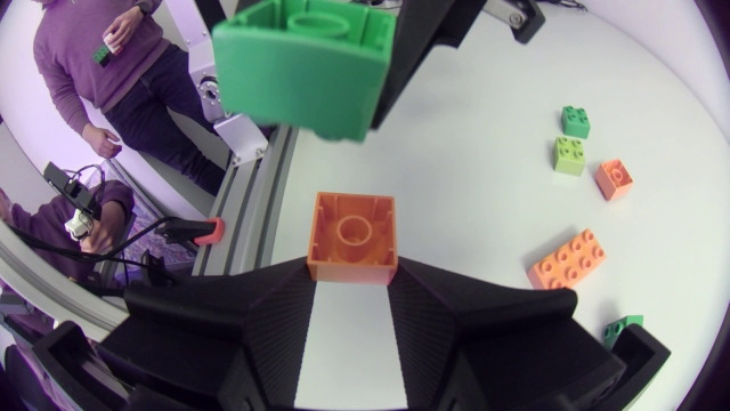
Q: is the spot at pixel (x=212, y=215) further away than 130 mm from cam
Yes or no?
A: yes
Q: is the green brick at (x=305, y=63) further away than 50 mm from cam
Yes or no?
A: no
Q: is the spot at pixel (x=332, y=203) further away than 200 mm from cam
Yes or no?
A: no
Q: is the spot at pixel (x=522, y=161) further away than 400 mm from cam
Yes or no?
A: no
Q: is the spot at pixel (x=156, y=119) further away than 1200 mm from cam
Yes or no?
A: no
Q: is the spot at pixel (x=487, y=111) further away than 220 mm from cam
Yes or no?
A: yes
